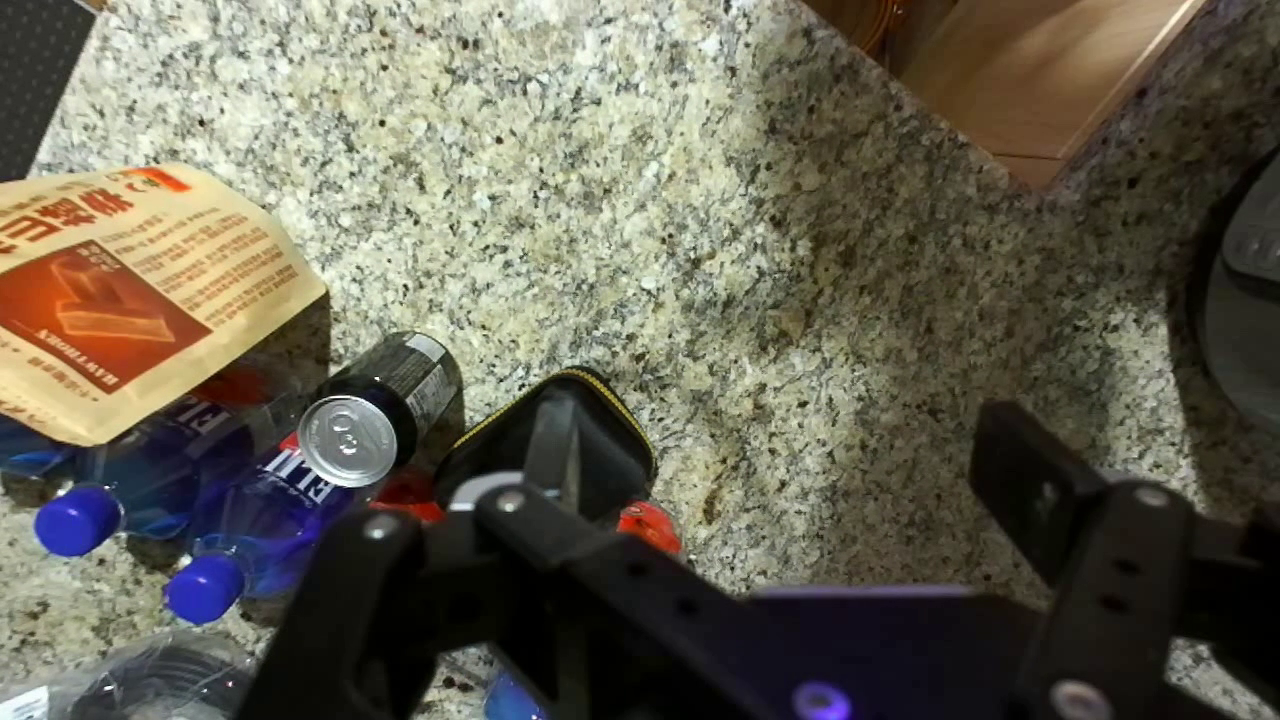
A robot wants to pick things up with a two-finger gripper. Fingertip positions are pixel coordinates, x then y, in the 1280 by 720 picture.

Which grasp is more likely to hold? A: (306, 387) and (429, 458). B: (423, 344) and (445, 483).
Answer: A

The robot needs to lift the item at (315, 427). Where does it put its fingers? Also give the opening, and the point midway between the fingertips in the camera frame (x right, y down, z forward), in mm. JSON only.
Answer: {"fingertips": [[312, 368], [425, 466]], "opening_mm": 85, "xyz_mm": [-160, 33, 429]}

